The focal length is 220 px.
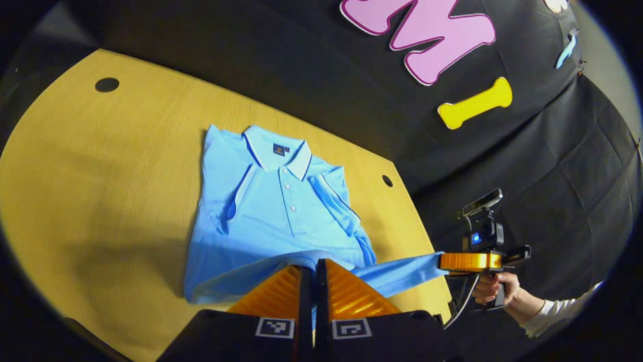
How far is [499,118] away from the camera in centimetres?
58.8

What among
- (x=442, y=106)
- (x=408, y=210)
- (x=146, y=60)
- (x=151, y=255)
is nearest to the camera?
(x=151, y=255)

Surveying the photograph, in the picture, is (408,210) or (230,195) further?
(408,210)

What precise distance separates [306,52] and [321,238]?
0.402 meters

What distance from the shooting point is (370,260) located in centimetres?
41.5

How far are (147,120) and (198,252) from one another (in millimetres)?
272

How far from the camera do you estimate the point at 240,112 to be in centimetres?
45.1

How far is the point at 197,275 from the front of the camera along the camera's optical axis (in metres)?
0.210

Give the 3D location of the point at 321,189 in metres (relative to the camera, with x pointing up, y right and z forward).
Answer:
(-0.021, 0.001, 0.461)

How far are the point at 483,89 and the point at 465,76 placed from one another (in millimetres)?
110

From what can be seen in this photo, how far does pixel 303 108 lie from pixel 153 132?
37.0 centimetres

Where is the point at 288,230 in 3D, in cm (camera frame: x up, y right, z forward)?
(-9.3, -5.5, 35.5)

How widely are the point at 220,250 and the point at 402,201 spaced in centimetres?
66.3

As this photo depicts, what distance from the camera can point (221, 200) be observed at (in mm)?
298

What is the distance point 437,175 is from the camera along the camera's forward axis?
884 millimetres

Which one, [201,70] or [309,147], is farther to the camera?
[309,147]

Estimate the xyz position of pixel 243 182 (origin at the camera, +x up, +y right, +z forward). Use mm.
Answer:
(-5, -130, 348)

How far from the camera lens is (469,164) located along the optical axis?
2.665ft

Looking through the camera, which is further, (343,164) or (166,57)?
(343,164)

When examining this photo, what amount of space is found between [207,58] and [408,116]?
1.810ft

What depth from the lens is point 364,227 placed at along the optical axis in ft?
1.663

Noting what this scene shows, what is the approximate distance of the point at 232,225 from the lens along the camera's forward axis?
289 millimetres

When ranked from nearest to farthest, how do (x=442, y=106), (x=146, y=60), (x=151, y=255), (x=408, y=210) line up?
1. (x=151, y=255)
2. (x=146, y=60)
3. (x=442, y=106)
4. (x=408, y=210)
